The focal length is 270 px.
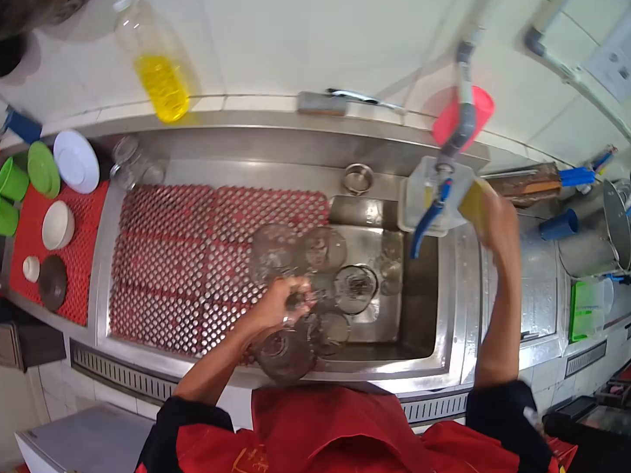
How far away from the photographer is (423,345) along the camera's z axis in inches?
27.84

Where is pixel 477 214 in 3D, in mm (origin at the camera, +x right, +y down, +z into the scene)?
(252, -34, 362)

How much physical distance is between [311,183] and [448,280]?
0.424 m

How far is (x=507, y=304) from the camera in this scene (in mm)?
303

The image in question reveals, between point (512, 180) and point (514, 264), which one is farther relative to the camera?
point (512, 180)

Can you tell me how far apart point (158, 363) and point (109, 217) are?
0.414m

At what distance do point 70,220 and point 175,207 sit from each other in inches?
15.52

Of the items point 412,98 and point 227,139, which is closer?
point 412,98

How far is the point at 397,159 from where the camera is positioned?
2.024 ft

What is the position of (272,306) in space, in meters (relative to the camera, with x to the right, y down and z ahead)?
(-0.070, 0.114, 0.426)

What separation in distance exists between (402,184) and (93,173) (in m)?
0.849

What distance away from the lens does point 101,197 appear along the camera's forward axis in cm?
59.9

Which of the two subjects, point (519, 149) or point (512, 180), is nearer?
point (519, 149)

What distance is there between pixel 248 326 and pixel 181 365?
0.301 meters

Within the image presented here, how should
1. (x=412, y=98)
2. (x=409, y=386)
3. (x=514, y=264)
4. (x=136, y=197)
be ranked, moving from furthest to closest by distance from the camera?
(x=136, y=197) > (x=409, y=386) > (x=412, y=98) > (x=514, y=264)

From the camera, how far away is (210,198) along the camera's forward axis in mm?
633

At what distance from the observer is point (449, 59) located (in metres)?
0.364

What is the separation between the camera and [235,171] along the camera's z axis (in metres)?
0.629

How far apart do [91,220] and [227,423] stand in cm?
67.3

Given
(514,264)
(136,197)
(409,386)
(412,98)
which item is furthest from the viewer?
(136,197)

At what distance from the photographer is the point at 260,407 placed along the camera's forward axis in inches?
16.96

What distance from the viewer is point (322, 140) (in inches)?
21.98

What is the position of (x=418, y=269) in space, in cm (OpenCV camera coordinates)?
(32.4, 10.6, 80.1)
